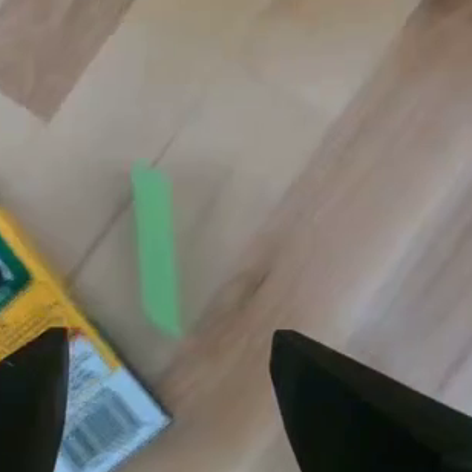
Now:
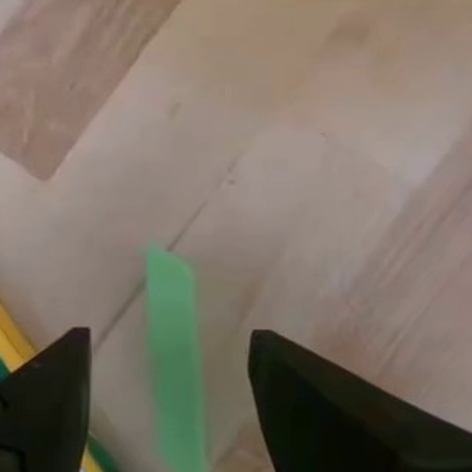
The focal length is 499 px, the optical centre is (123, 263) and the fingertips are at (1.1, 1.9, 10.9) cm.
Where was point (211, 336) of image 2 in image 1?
[183, 239]
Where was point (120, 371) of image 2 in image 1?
[113, 266]
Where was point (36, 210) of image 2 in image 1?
[40, 144]
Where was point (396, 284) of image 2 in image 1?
[319, 190]
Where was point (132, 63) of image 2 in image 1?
[114, 28]
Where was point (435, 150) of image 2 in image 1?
[349, 88]
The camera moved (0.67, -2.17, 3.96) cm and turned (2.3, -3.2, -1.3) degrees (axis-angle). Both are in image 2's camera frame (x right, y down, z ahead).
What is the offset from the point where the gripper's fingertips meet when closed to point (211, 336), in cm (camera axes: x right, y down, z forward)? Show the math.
Same point in image 1: (183, 239)
Lens distortion: small
With the camera's turn undone = (183, 239) rotated by (-2.3, 3.2, 1.3) degrees = (212, 261)
Shift in y = 261 − 336 = -75 px
Pixels from centre = 261 − 263 = -2 px
Depth = (focal length × move down − pixels from centre × move ahead) ÷ shift = (499 × (-2.17) − (-2) × 3.96) ÷ (-75) = (-1082.83 − (-7.92)) ÷ (-75) = -1074.91 ÷ (-75) = 14.3 cm
Right of the camera = (x − centre x) × depth ÷ focal length = (211 − 123) × 14.3 ÷ 499 = 2.5 cm
Down from the camera = (y − centre y) × depth ÷ focal length = (336 − 263) × 14.3 ÷ 499 = 2.1 cm
From the fingertips = (right, down, depth) − fingertips = (2.5, 2.1, 14.3) − (1.1, 1.9, 10.9) = (1.4, 0.2, 3.4) cm
Would closing now pinch that exact spot? no
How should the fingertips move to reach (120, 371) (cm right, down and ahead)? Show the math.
Same point in image 1: (113, 266)
Lens distortion: small
With the camera's turn undone = (113, 266) rotated by (-2.3, 3.2, 1.3) degrees = (141, 286)
Shift in y = 286 − 371 = -85 px
Pixels from centre = 286 − 263 = 23 px
Depth = (focal length × move down − pixels from centre × move ahead) ÷ shift = (499 × (-2.17) − 23 × 3.96) ÷ (-85) = (-1082.83 − 91.08) ÷ (-85) = -1173.91 ÷ (-85) = 13.8 cm
Right of the camera = (x − centre x) × depth ÷ focal length = (120 − 123) × 13.8 ÷ 499 = -0.1 cm
Down from the camera = (y − centre y) × depth ÷ focal length = (371 − 263) × 13.8 ÷ 499 = 3.0 cm
From the fingertips = (right, down, depth) − fingertips = (-0.1, 3.0, 13.8) − (1.1, 1.9, 10.9) = (-1.2, 1.1, 2.9) cm
Would closing now pinch that exact spot? no
